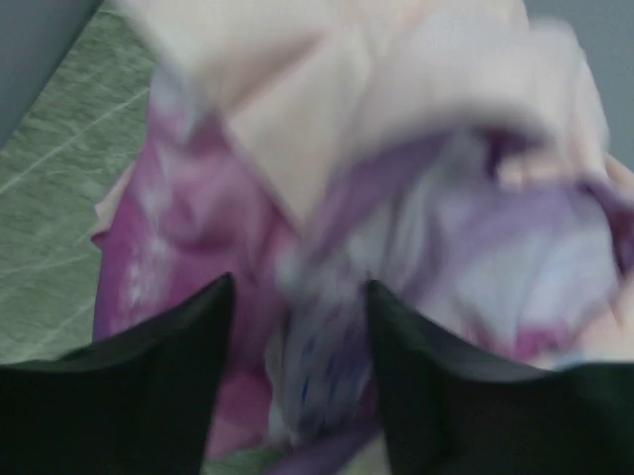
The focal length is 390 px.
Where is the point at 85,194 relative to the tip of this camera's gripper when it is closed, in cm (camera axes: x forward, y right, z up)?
(20.7, -20.7, 6.0)

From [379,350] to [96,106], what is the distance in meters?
0.38

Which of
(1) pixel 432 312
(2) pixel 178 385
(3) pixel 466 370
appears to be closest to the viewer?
(3) pixel 466 370

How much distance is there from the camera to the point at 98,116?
368 millimetres

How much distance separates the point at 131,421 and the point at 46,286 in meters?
0.34

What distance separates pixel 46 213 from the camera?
1.133 feet

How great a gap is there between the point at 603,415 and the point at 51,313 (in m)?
0.40

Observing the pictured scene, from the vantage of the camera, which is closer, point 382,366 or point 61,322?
point 382,366

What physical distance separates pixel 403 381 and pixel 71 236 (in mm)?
357

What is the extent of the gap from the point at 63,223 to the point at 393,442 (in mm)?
359

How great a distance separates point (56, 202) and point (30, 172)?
0.04 metres

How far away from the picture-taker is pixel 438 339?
0.09 meters

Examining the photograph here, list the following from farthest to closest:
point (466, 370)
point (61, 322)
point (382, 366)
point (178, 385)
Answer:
1. point (61, 322)
2. point (382, 366)
3. point (178, 385)
4. point (466, 370)

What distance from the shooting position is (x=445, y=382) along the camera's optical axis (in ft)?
0.20

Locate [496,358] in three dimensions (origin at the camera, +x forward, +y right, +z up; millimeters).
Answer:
(76, 36, -23)

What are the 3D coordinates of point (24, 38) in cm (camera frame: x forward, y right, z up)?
(33.8, -25.6, 17.8)

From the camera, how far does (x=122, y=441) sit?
0.220 feet

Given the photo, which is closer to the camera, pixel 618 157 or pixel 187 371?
pixel 187 371

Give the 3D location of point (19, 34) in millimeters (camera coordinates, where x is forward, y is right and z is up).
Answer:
(330, -255, 177)

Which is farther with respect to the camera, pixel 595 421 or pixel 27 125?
pixel 27 125

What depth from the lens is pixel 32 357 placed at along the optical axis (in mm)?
329

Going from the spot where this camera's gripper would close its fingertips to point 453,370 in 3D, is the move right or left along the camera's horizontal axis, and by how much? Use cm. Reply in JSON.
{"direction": "right", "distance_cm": 2.9}

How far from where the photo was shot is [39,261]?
1.112 ft

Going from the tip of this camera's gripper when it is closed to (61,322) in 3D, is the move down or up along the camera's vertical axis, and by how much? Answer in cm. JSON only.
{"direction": "down", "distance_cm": 5.5}

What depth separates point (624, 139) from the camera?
0.45 meters

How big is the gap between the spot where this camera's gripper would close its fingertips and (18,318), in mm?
312

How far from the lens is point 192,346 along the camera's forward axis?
0.10m
